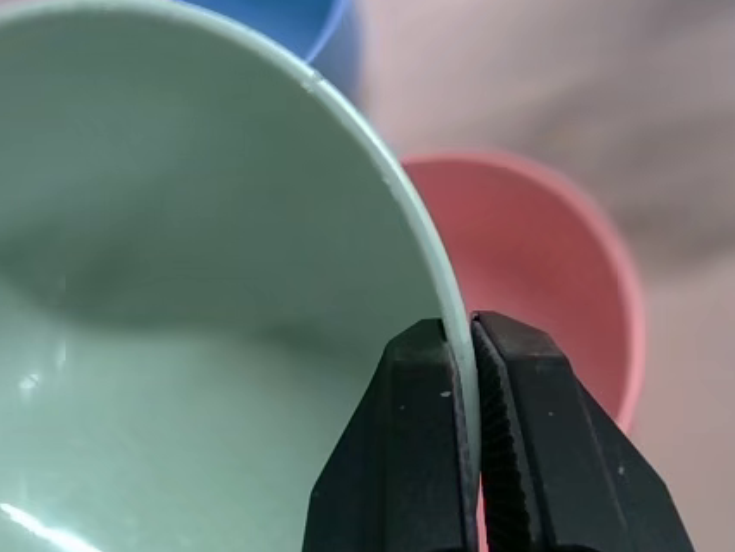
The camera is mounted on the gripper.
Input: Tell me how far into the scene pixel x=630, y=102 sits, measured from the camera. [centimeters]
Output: 24.8 cm
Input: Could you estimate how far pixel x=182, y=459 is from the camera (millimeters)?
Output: 137 mm
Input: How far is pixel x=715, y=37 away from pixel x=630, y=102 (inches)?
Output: 1.5 in
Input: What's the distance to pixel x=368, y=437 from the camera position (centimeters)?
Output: 6.9 cm
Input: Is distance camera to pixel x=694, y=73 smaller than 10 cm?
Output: no
